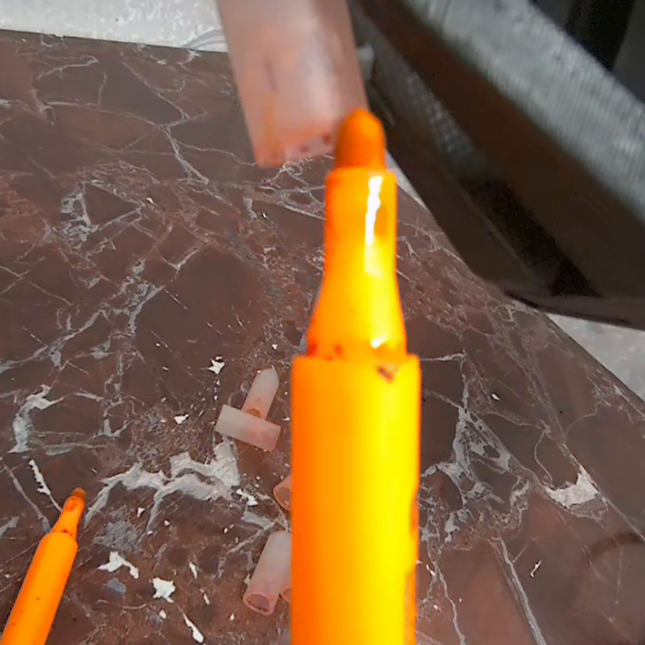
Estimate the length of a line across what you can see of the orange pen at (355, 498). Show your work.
Actual span ≈ 1.3 cm
Opposite edges: (294, 498), (415, 498)
Span in the image = 415 − 294 = 121 px
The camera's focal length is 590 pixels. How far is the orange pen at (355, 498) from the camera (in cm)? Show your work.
Depth = focal length × actual span ÷ span in the image = 590 × 1.3 ÷ 121 = 6.3 cm
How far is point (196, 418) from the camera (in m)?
0.343
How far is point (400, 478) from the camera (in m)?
0.063
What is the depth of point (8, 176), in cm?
40.9
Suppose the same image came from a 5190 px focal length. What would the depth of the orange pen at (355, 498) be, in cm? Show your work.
Depth = focal length × actual span ÷ span in the image = 5190 × 1.3 ÷ 121 = 55.8 cm
